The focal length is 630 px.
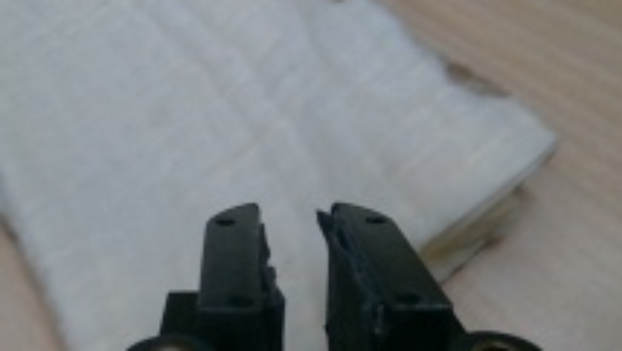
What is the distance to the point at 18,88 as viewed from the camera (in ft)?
0.60

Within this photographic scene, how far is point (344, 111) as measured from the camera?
0.561 feet

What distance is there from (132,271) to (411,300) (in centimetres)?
9.3

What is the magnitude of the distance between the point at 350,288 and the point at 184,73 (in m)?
0.12

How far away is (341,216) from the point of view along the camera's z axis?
0.10 metres

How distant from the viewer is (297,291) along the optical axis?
131 mm

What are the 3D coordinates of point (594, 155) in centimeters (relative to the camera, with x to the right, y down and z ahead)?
(6.9, -0.5, 16.5)

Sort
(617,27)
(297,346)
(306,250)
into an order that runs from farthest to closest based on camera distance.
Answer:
(617,27), (306,250), (297,346)

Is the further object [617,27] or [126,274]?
[617,27]

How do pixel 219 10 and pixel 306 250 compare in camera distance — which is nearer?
pixel 306 250

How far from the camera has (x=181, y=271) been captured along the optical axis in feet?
0.49

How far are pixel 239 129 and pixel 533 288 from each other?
8.3cm

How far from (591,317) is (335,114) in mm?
77

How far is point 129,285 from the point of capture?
14.7cm

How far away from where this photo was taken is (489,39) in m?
0.19

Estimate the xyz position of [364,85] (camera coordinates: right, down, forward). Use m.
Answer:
(0.014, -0.024, 0.173)

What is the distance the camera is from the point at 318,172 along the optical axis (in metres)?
0.16

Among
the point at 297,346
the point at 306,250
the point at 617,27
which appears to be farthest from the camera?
the point at 617,27

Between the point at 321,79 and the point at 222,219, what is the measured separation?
0.294 feet

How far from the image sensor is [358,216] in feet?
0.32

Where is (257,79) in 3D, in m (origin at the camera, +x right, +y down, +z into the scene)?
(-0.016, -0.027, 0.182)

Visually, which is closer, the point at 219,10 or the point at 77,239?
the point at 77,239

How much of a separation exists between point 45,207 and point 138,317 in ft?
0.14
